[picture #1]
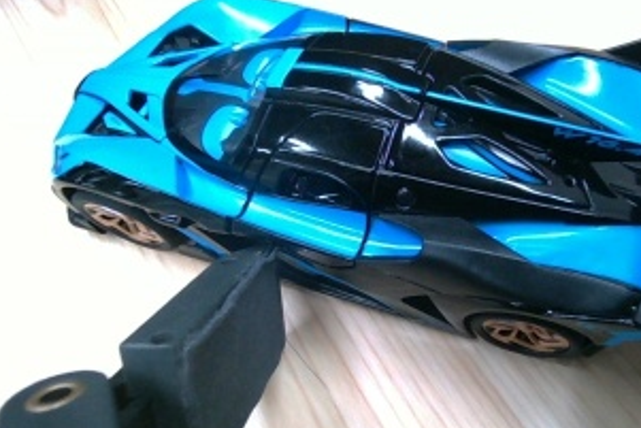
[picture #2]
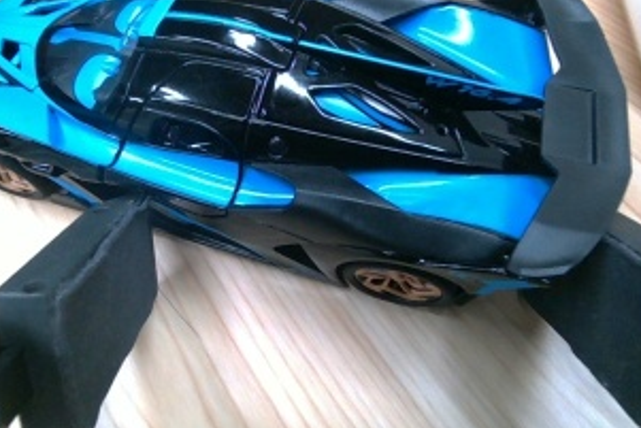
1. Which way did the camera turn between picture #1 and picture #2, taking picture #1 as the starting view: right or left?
Right
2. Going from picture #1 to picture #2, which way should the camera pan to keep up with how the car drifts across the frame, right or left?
Left
